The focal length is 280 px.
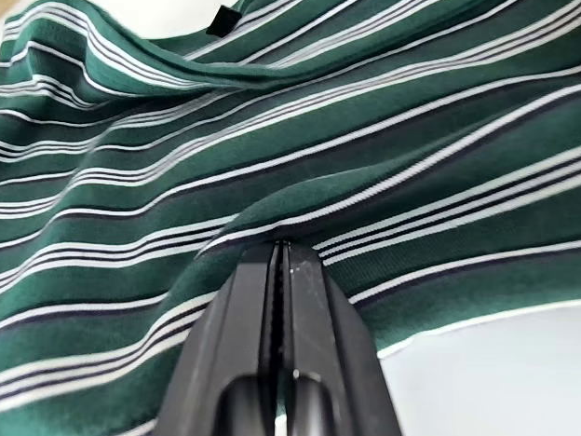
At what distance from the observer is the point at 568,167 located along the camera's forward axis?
8.8 centimetres

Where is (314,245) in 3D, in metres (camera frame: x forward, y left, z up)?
(0.096, -0.008, -0.009)

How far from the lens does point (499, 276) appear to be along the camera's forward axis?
88mm

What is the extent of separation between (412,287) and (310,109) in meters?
0.08

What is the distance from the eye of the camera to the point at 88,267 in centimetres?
11.4

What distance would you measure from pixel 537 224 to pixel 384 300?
0.172ft

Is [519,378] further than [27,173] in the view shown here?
No

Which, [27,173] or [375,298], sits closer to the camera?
[375,298]

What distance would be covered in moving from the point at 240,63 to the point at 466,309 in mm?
159

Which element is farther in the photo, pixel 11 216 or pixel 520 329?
pixel 11 216

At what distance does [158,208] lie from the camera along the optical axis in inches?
4.81

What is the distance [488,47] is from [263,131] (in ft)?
0.33

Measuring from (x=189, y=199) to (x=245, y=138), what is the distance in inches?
1.41

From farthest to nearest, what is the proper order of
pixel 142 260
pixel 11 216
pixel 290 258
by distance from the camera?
pixel 11 216, pixel 142 260, pixel 290 258

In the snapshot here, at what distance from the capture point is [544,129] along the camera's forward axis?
9.0 cm

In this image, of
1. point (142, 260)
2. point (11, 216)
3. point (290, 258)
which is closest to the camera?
point (290, 258)

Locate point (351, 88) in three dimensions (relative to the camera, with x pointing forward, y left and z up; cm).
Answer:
(12.4, -2.6, 5.5)

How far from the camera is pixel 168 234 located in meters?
0.12

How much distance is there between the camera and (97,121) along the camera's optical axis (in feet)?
0.59

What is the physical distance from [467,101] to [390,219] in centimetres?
5.7

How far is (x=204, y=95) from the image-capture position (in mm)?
156

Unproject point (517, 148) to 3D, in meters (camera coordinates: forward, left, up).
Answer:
(0.090, -0.071, 0.022)

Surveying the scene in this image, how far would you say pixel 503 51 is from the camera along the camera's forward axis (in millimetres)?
119
